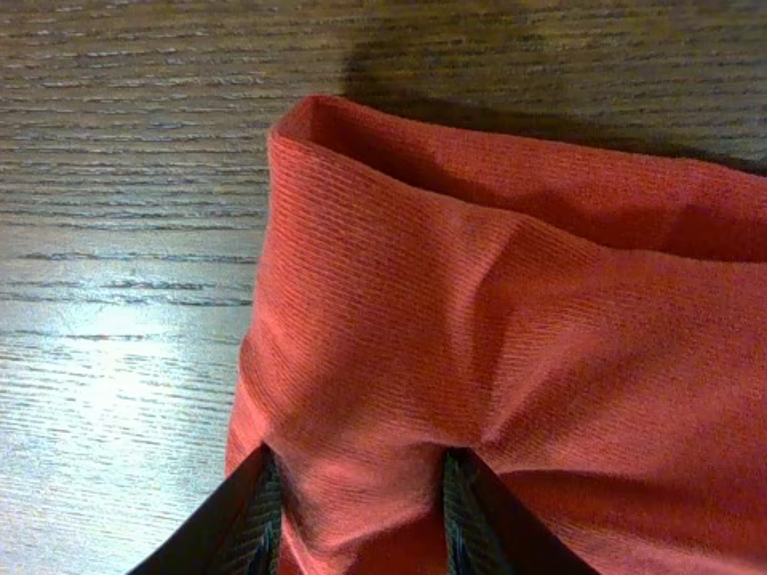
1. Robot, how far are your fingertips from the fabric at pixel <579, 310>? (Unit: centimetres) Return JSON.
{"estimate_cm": 4.8}
